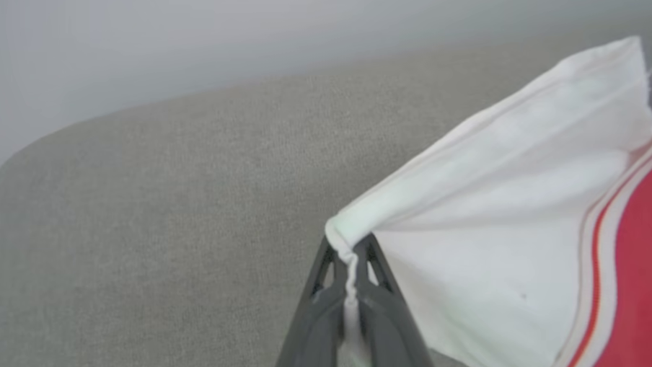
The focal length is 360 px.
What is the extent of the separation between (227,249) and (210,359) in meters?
0.07

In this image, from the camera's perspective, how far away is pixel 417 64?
34.5cm

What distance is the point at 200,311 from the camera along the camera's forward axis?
242mm

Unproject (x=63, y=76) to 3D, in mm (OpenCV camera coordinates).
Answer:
(-304, -124, 424)

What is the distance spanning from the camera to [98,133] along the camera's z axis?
34.0cm

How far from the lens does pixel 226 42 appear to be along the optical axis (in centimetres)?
42.0

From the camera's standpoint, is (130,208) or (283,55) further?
(283,55)

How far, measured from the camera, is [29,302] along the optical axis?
266 mm

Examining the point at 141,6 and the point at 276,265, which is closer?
the point at 276,265

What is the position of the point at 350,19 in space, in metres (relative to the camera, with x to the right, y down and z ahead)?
(0.030, -0.194, 0.419)

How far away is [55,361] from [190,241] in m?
0.12

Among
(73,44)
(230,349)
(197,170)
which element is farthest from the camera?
(73,44)

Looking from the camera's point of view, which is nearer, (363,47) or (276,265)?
(276,265)

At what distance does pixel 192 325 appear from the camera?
239mm

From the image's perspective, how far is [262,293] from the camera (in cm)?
24.2

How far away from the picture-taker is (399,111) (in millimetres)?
312

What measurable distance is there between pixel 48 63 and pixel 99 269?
27.9 cm

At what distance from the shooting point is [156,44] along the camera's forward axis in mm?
408

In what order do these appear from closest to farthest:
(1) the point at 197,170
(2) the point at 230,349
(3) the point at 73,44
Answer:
1. (2) the point at 230,349
2. (1) the point at 197,170
3. (3) the point at 73,44

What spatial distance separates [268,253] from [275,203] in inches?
1.56

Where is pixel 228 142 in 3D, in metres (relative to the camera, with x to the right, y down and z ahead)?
(-0.084, -0.035, 0.314)

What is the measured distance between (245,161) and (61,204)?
0.516 ft

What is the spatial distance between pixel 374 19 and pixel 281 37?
0.372 feet
